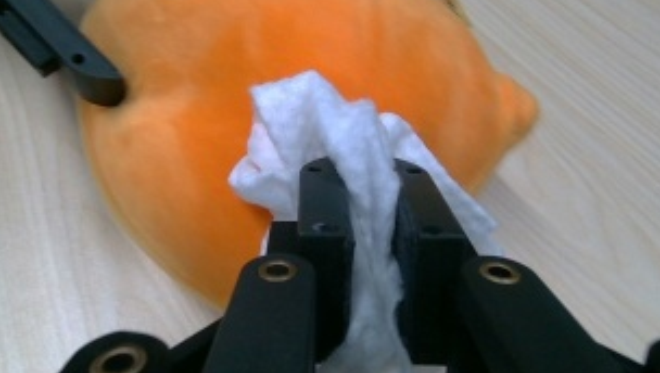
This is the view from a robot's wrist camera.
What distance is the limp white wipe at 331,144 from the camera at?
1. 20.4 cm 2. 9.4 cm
2
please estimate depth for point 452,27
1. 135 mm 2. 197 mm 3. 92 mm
1
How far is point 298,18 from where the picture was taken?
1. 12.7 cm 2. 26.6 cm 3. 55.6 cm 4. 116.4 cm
1
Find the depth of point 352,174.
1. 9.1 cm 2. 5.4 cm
1
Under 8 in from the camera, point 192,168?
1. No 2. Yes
2
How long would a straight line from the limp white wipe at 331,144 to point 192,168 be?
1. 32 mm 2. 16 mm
1
